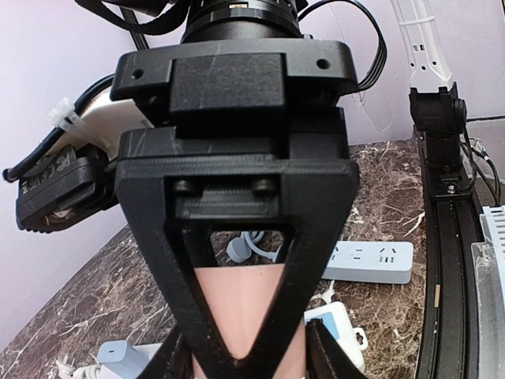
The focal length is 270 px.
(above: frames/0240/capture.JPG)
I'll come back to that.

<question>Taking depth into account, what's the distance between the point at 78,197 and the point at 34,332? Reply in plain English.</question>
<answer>Measured in 3D, the distance from the point at 78,197 to the point at 34,332 is 57.6 centimeters.</answer>
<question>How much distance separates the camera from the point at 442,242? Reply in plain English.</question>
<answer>The range from the camera to the point at 442,242 is 26.9 centimeters.</answer>
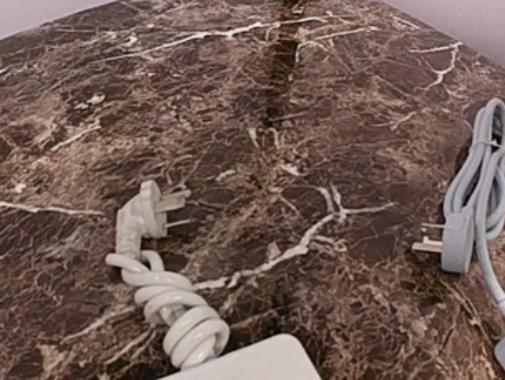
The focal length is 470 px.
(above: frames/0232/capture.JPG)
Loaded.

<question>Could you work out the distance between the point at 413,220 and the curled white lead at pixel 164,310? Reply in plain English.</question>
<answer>Straight-line distance, the point at 413,220 to the curled white lead at pixel 164,310: 18.5 centimeters.</answer>
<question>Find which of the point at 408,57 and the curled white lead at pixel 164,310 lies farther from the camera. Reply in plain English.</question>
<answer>Of the point at 408,57 and the curled white lead at pixel 164,310, the camera is farther from the point at 408,57.</answer>
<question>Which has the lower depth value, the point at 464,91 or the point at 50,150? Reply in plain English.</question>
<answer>Depth-wise, of the point at 464,91 and the point at 50,150, the nearer is the point at 50,150.</answer>
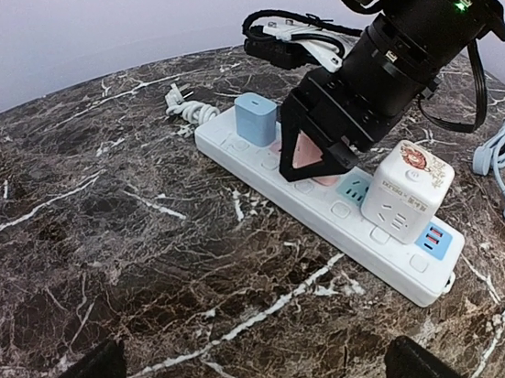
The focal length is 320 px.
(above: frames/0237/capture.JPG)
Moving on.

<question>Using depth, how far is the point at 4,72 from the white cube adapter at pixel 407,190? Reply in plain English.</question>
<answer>distance from the point at 4,72 to the white cube adapter at pixel 407,190 is roughly 68.3 centimeters</answer>
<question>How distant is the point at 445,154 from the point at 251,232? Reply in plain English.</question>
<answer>Taking depth into account, the point at 251,232 and the point at 445,154 are 28.4 centimeters apart.</answer>
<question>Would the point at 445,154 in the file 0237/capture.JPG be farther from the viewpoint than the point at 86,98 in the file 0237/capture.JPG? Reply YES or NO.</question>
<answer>NO</answer>
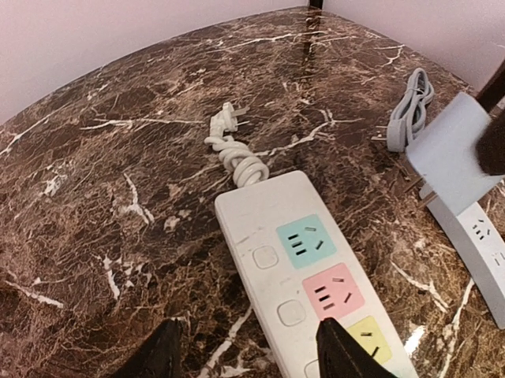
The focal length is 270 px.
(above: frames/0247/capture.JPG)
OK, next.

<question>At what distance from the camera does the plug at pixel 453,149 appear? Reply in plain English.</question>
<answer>Measured from the camera, the plug at pixel 453,149 is 9.2 centimeters away.</answer>
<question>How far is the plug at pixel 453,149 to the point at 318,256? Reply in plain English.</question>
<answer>The distance separating the plug at pixel 453,149 and the point at 318,256 is roughly 11.2 centimeters.</answer>
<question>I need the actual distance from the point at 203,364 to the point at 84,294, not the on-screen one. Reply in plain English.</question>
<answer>A straight line from the point at 203,364 to the point at 84,294 would be 11.2 centimeters long.</answer>
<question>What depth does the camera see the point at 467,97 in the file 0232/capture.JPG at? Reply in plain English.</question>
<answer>The range from the camera to the point at 467,97 in the file 0232/capture.JPG is 45.7 centimeters.</answer>
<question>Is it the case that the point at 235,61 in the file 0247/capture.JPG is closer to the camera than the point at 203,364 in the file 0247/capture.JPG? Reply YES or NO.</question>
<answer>NO</answer>
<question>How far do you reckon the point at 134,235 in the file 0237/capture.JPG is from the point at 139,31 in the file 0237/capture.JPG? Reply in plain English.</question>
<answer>The actual distance between the point at 134,235 in the file 0237/capture.JPG and the point at 139,31 in the file 0237/capture.JPG is close to 42.4 centimeters.</answer>
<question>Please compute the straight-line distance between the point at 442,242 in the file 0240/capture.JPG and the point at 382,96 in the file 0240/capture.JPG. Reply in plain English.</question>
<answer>The segment joining the point at 442,242 in the file 0240/capture.JPG and the point at 382,96 in the file 0240/capture.JPG has a length of 43.5 centimeters.</answer>
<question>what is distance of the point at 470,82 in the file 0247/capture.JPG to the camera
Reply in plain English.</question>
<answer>The camera is separated from the point at 470,82 in the file 0247/capture.JPG by 42.6 centimeters.</answer>
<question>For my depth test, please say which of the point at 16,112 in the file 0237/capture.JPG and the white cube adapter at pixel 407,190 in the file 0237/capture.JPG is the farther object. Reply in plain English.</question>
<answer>Of the point at 16,112 in the file 0237/capture.JPG and the white cube adapter at pixel 407,190 in the file 0237/capture.JPG, the one with the larger depth is the point at 16,112 in the file 0237/capture.JPG.</answer>
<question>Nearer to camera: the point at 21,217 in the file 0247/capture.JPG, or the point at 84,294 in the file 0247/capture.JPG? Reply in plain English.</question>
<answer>Of the two, the point at 21,217 in the file 0247/capture.JPG and the point at 84,294 in the file 0247/capture.JPG, the one nearest the camera is the point at 84,294 in the file 0247/capture.JPG.</answer>
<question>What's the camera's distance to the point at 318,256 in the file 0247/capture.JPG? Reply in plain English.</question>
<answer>The point at 318,256 in the file 0247/capture.JPG has a depth from the camera of 17.6 centimeters.</answer>
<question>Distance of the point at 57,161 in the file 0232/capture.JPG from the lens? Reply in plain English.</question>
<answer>The camera sees the point at 57,161 in the file 0232/capture.JPG at a depth of 30.4 centimeters.</answer>
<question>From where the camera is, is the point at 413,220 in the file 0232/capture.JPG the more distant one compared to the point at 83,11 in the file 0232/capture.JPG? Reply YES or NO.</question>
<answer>NO</answer>
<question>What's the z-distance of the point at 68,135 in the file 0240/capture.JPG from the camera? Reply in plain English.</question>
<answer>The estimated depth of the point at 68,135 in the file 0240/capture.JPG from the camera is 9.4 centimeters.</answer>
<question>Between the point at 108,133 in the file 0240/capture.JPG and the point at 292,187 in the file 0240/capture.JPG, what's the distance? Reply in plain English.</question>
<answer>The 3D distance between the point at 108,133 in the file 0240/capture.JPG and the point at 292,187 in the file 0240/capture.JPG comes to 8.0 centimeters.</answer>
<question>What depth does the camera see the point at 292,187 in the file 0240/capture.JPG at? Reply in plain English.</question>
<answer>The z-distance from the camera to the point at 292,187 in the file 0240/capture.JPG is 6.3 centimeters.</answer>
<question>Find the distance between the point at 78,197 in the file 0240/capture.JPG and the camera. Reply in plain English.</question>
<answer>The point at 78,197 in the file 0240/capture.JPG is at a depth of 9.7 centimeters.</answer>
